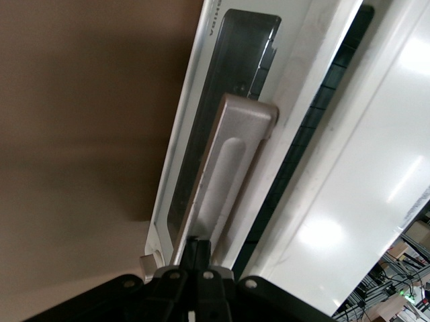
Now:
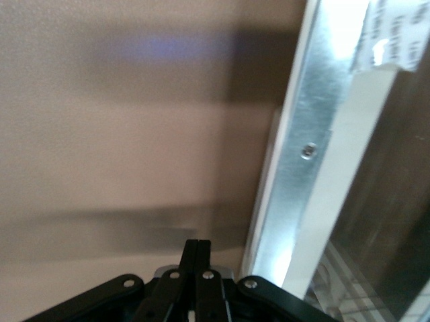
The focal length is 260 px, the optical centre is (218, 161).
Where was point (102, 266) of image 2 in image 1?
out of view
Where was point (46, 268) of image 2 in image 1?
out of view
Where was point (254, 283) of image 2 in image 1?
on the gripper
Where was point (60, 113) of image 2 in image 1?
out of view
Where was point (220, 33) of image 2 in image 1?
out of view
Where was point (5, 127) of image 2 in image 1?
out of view
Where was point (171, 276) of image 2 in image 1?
on the gripper
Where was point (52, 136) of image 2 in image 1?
out of view
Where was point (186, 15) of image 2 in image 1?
out of view
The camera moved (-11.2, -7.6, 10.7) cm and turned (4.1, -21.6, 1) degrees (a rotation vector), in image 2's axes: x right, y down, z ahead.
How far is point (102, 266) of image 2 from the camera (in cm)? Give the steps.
Same point in image 1: out of view, so can't triangulate
Depth by eye ≈ 16.2 cm
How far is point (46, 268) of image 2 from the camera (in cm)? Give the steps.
Same point in image 1: out of view, so can't triangulate
Depth by eye ≈ 15.5 cm
